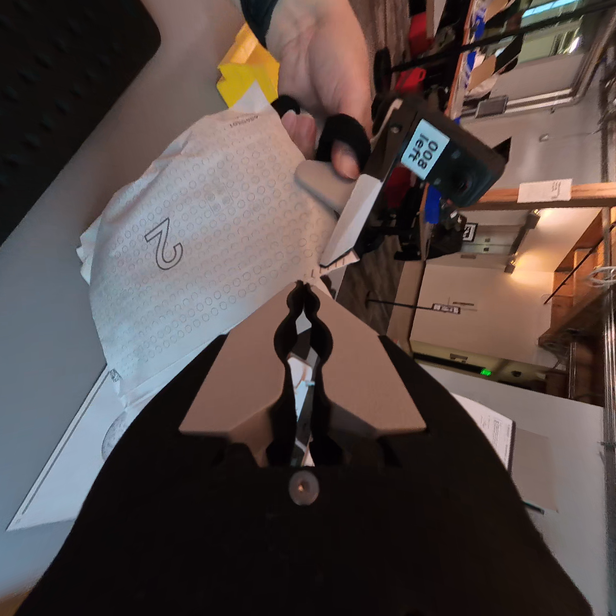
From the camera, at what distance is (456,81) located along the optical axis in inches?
98.46

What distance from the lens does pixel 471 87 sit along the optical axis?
2695 mm

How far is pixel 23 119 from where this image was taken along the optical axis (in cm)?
20.9

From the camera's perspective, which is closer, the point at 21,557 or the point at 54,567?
the point at 54,567

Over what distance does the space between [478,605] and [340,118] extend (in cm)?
21.2

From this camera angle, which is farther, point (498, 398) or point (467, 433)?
point (498, 398)

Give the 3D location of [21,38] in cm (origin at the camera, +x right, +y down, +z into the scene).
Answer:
(-22.4, -21.0, 20.2)

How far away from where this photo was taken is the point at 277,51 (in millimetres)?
201

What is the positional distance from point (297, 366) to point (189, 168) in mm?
573

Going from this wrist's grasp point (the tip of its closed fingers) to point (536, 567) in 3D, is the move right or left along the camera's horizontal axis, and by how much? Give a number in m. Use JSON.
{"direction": "right", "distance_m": 0.040}

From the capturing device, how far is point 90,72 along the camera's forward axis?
23.9 cm

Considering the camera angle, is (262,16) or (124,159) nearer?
(262,16)

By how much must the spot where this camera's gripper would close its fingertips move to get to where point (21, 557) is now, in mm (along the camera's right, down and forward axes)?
(-288, 266, 109)

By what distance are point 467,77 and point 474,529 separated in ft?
13.94

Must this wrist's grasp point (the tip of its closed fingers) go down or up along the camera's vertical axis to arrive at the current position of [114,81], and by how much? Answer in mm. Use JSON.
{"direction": "up", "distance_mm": 210}

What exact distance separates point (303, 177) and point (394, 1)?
417.7 cm

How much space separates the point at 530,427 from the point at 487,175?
15.790ft

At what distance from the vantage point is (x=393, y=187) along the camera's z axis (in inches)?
124.18

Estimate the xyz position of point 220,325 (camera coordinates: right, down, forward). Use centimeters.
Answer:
(-5.7, 1.1, 16.8)

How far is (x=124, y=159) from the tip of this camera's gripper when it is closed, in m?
0.29

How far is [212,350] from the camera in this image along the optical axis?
8.9cm

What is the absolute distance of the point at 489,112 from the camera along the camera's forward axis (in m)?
3.23

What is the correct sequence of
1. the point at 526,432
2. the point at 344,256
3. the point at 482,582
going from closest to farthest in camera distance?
the point at 482,582, the point at 344,256, the point at 526,432

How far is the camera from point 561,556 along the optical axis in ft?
9.84

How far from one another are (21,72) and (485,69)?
3812 millimetres

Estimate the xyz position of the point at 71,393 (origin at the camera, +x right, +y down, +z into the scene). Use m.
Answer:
(-0.255, 0.092, 0.278)

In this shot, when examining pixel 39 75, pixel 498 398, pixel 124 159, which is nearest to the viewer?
pixel 39 75
